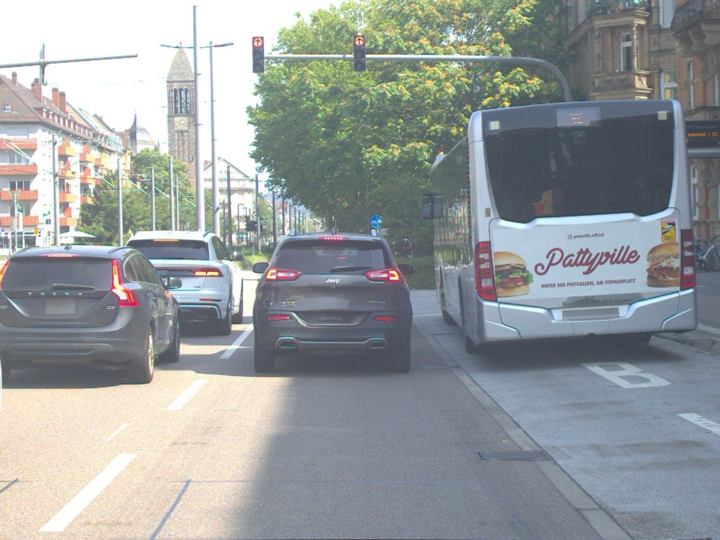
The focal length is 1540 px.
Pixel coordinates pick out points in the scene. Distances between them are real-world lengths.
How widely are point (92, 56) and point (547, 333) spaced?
1953 cm

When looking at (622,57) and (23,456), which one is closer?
(23,456)

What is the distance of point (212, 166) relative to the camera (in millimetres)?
55955

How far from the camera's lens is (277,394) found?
15481mm

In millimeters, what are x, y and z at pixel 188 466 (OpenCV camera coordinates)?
(-1180, 1342, 10589)

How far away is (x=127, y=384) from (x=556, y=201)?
17.1 ft

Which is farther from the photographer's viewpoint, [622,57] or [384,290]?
[622,57]

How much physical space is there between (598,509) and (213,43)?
4828 centimetres

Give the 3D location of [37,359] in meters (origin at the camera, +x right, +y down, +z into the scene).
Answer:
(-3.67, 1.01, 17.53)

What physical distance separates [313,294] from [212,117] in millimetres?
39399

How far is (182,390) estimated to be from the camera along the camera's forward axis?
15.9 meters

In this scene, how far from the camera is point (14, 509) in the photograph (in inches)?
351

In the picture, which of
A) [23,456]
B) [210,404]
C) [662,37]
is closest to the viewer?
[23,456]

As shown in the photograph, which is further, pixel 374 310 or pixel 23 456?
pixel 374 310

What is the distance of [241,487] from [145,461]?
1.43 metres

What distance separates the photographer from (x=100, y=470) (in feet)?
34.0

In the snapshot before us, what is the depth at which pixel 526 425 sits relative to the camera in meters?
13.1

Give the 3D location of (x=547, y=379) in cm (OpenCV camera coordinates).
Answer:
(208, 120, 1715)

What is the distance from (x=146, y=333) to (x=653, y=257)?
5775 mm

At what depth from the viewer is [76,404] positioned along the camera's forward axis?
1451 cm

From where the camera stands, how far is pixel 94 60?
34.3 m

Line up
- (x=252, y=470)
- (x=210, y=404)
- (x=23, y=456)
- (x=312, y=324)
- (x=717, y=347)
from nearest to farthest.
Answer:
(x=252, y=470) → (x=23, y=456) → (x=210, y=404) → (x=312, y=324) → (x=717, y=347)

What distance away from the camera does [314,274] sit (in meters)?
17.3
